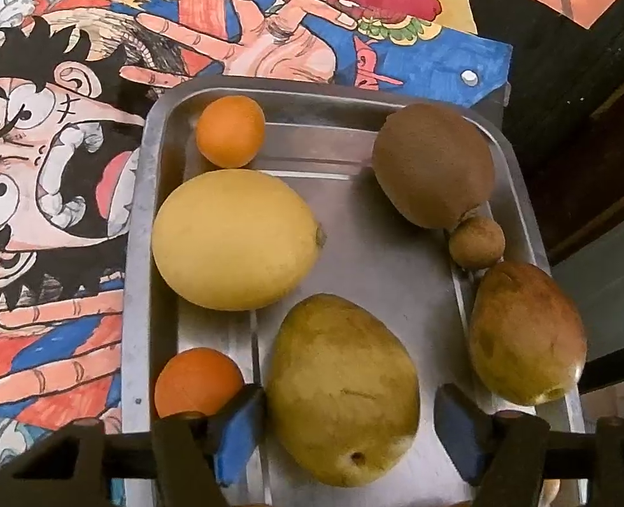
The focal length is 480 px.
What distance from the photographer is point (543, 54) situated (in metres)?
0.746

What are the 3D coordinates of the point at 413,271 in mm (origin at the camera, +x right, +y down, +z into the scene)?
(49, 8, 225)

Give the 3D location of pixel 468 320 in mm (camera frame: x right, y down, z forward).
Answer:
(76, 32, 219)

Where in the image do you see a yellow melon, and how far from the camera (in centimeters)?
[235,239], 16.1 centimeters

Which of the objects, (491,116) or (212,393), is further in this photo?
(491,116)

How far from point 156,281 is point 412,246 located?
0.407 ft

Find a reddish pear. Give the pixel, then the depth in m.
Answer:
(527, 330), 0.170 m

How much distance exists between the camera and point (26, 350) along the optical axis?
0.533 ft

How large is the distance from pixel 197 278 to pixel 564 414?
0.180 m

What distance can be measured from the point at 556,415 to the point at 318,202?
0.158 meters

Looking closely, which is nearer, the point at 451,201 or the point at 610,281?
the point at 451,201

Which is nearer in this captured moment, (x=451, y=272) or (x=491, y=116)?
(x=451, y=272)

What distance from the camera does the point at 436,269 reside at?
0.749ft

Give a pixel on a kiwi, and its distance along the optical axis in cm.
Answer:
(433, 162), 20.9 cm

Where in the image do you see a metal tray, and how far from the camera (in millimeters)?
[143, 245], 184 millimeters

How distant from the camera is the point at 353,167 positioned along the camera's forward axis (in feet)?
0.802

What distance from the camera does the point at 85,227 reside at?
194 millimetres

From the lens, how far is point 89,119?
21.7 centimetres

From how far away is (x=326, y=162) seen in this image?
241 millimetres

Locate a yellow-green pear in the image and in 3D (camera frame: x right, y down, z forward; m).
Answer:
[346, 388], at (0.010, 0.041, 0.138)

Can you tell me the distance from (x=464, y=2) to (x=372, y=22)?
175mm

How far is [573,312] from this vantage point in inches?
6.91
